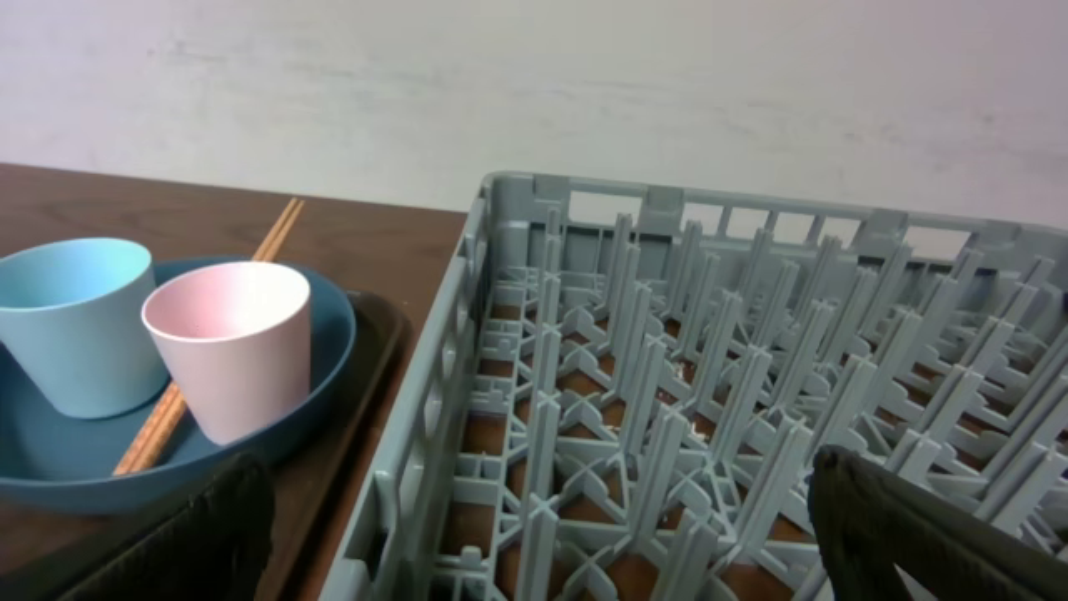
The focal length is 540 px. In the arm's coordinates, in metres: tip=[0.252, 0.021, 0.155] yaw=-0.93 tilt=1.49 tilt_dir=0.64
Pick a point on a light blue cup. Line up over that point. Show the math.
Light blue cup: at (75, 282)
Where the gripper would land: below the picture
Error right in the picture ~ -0.260 m
Error up in the picture ~ 0.207 m
Picture right, in the arm's axes = (cos(yaw), sin(yaw)) = (cos(-0.93), sin(-0.93)) = (0.598, -0.802)
Picture up, in the arm's axes = (-sin(yaw), cos(yaw)) = (0.802, 0.598)
Move = error right * picture right + error up * picture up = -0.260 * (0.598, -0.802) + 0.207 * (0.802, 0.598) = (0.011, 0.332) m
Goal = tip + move = (0.252, 0.021) + (0.011, 0.332) = (0.263, 0.353) m
Distance to move = sqrt(0.011**2 + 0.332**2) = 0.332 m
Lined up before the move (within 0.02 m)? 0.332 >= 0.02, so no
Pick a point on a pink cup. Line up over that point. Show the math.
Pink cup: at (227, 316)
Where the gripper would land: below the picture
Error right in the picture ~ -0.167 m
Error up in the picture ~ 0.194 m
Picture right, in the arm's axes = (cos(yaw), sin(yaw)) = (cos(-0.93), sin(-0.93)) = (0.598, -0.802)
Picture up, in the arm's axes = (-sin(yaw), cos(yaw)) = (0.802, 0.598)
Move = error right * picture right + error up * picture up = -0.167 * (0.598, -0.802) + 0.194 * (0.802, 0.598) = (0.056, 0.250) m
Goal = tip + move = (0.252, 0.021) + (0.056, 0.250) = (0.308, 0.271) m
Distance to move = sqrt(0.056**2 + 0.250**2) = 0.256 m
Lined up before the move (within 0.02 m)? 0.256 >= 0.02, so no
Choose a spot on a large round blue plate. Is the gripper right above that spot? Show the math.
Large round blue plate: at (60, 451)
Where the gripper would land: below the picture
Error right in the picture ~ -0.242 m
Error up in the picture ~ 0.141 m
Picture right, in the arm's axes = (cos(yaw), sin(yaw)) = (cos(-0.93), sin(-0.93)) = (0.598, -0.802)
Picture up, in the arm's axes = (-sin(yaw), cos(yaw)) = (0.802, 0.598)
Move = error right * picture right + error up * picture up = -0.242 * (0.598, -0.802) + 0.141 * (0.802, 0.598) = (-0.032, 0.278) m
Goal = tip + move = (0.252, 0.021) + (-0.032, 0.278) = (0.220, 0.299) m
Distance to move = sqrt((-0.032)**2 + 0.278**2) = 0.280 m
Lined up (within 0.02 m)? 0.280 >= 0.02, so no
